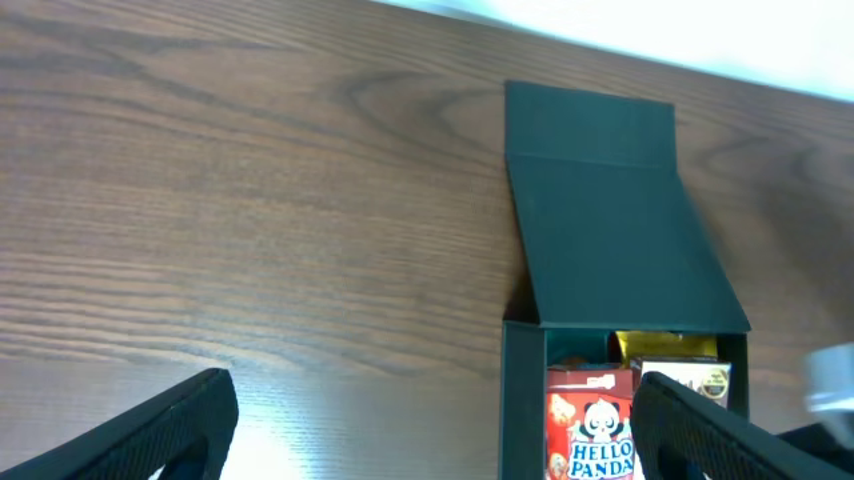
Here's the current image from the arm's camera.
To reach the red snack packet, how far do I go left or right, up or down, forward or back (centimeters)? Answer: right: 12.1 centimeters, down: 17.8 centimeters, forward: 17.2 centimeters
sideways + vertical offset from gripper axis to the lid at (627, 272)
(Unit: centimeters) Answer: right: 17.4 centimeters, down: 12.1 centimeters
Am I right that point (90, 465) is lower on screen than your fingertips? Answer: yes
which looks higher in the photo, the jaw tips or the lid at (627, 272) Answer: the lid at (627, 272)
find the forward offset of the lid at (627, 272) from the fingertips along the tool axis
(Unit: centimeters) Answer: 25.9 centimeters
